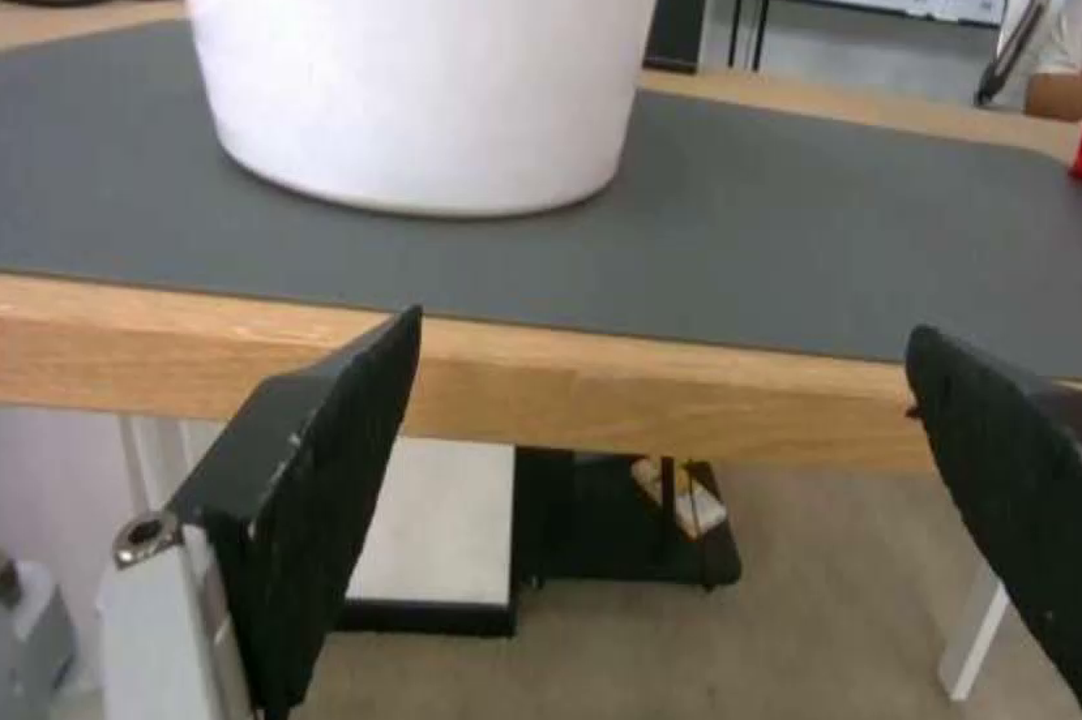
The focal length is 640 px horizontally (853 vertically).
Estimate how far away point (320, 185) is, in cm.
25.0
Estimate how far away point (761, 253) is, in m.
0.288
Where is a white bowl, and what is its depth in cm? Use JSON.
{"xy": [419, 42], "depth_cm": 22.5}
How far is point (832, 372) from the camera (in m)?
0.216
